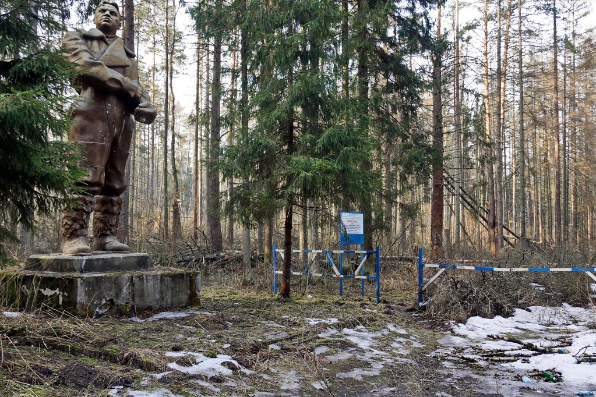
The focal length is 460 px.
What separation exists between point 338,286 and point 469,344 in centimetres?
583

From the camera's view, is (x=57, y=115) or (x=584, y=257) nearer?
(x=57, y=115)

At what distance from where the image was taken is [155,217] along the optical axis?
55.2 ft

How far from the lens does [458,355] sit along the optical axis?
5.37m

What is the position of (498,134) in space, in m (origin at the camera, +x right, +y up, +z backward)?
(8.84, 2.84, -20.68)

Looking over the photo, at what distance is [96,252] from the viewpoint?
254 inches

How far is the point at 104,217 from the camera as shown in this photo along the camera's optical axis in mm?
6733

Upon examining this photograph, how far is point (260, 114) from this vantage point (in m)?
8.45

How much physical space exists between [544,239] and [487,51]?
8.83 meters

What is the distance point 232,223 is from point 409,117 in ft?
23.0

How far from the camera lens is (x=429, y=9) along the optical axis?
13.9 m

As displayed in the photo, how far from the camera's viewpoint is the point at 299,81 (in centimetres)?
773

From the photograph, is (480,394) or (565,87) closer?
(480,394)

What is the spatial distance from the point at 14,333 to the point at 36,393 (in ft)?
5.57

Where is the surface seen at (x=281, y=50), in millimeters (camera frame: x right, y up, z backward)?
(-296, 2576, -8069)

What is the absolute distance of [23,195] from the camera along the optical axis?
11.7ft

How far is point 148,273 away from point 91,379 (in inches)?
112

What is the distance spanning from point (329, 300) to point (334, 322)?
2.52m

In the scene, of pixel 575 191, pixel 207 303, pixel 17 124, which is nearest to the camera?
pixel 17 124

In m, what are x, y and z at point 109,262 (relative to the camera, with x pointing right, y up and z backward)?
(-2.51, -0.86, -6.10)

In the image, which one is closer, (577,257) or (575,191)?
(577,257)

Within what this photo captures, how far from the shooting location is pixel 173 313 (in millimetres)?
6317

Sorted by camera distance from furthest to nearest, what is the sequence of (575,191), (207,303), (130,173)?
(130,173) → (575,191) → (207,303)
